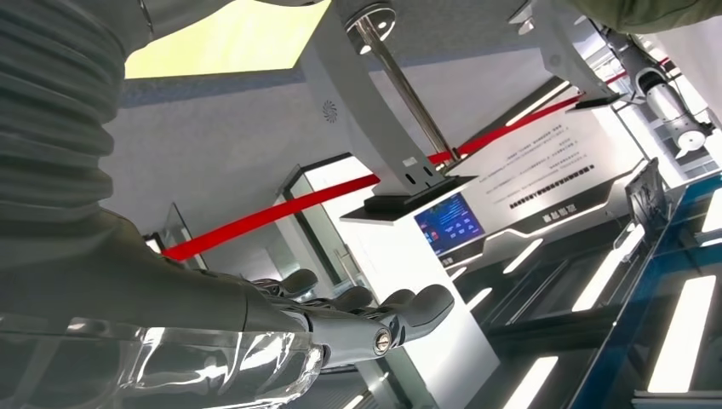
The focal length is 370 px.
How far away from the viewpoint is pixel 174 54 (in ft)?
1.380

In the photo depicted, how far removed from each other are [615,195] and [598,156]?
675 millimetres

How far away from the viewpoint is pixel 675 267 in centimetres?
346.8

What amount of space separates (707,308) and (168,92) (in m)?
3.566

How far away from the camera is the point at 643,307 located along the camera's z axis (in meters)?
3.084

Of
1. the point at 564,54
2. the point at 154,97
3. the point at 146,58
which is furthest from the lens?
the point at 564,54

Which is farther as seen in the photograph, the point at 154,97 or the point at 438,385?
the point at 438,385

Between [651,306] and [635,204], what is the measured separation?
121.8 centimetres

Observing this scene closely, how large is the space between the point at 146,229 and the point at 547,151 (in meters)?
5.997

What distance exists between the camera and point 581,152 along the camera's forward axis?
5.947 m

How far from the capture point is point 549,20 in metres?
2.865

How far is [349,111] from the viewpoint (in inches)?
54.17

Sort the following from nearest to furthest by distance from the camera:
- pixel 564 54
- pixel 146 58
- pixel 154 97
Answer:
pixel 146 58
pixel 154 97
pixel 564 54

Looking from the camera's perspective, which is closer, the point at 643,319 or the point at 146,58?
the point at 146,58

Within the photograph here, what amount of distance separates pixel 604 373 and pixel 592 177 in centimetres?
437.3

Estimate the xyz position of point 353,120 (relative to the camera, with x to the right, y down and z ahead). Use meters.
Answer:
(-0.023, -0.333, 1.375)

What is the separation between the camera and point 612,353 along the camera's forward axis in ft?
8.586

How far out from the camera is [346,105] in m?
1.379

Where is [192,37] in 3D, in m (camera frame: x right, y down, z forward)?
(-0.188, -0.194, 0.410)

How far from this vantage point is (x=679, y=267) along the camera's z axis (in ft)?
11.362

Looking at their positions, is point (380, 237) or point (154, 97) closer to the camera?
point (154, 97)

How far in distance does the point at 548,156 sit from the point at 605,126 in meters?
0.915

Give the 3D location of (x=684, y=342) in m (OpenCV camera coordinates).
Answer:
(2.064, 0.843, 2.304)
